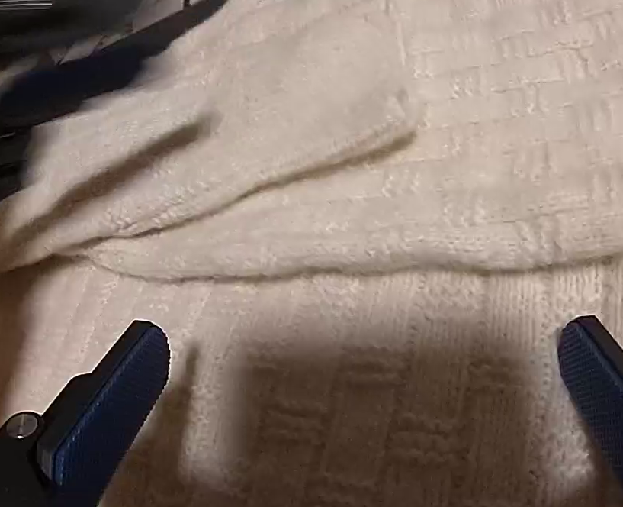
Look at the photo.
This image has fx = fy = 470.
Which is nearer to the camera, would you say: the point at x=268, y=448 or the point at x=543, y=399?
The point at x=543, y=399.

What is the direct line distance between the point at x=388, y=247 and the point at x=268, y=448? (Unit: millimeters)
About 64 millimeters.

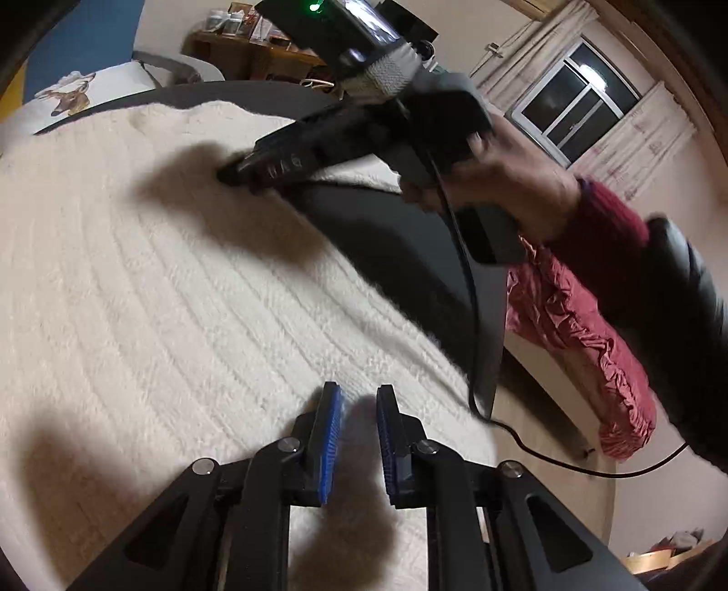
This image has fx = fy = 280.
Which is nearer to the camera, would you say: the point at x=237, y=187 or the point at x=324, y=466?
The point at x=324, y=466.

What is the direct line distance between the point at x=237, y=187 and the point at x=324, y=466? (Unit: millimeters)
About 188 millimeters.

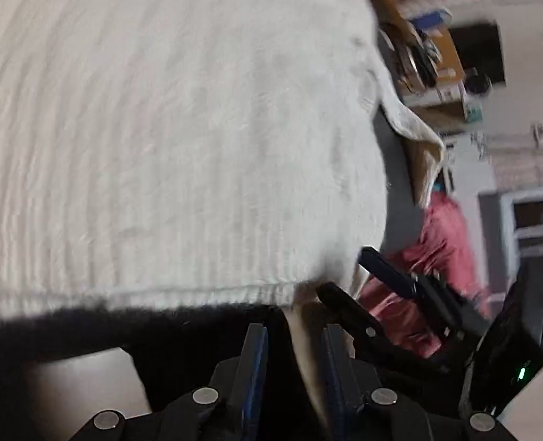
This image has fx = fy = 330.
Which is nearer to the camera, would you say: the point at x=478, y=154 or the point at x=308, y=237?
The point at x=308, y=237.

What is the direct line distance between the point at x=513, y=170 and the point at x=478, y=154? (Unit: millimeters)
About 374 millimeters.

